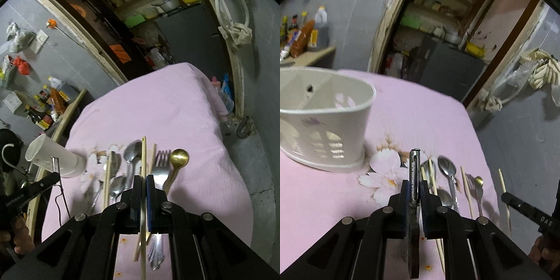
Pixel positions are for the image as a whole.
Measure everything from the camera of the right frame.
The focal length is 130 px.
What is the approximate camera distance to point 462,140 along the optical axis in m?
0.342

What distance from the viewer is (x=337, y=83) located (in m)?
0.124

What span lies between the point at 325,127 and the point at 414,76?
130.5 centimetres

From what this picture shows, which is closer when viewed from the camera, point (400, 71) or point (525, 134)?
point (525, 134)

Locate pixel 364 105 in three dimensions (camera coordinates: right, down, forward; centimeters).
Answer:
(-4.6, -2.9, 10.2)

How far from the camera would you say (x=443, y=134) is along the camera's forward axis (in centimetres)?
32.0

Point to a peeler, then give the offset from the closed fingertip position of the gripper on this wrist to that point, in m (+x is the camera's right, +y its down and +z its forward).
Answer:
(414, 172), offset (0.001, -0.015, -0.010)

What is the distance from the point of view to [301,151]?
0.119 m

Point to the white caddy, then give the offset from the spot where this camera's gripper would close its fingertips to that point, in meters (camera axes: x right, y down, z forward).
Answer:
(315, 121), offset (-0.083, -0.063, -0.040)

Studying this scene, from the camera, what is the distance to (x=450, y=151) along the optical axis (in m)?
0.296

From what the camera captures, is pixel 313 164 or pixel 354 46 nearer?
pixel 313 164

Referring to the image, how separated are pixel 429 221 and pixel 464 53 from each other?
1.179 metres

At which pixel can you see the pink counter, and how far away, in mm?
(416, 121), 308 mm

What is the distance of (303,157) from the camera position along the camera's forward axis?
132mm

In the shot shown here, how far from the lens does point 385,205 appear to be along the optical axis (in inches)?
6.58

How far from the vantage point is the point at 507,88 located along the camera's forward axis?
0.660 meters

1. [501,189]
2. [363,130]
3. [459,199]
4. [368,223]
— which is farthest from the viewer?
[501,189]

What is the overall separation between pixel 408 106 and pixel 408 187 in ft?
0.833

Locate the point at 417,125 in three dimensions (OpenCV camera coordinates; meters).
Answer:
(-0.006, -0.033, 0.299)

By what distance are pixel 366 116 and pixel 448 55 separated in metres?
1.050
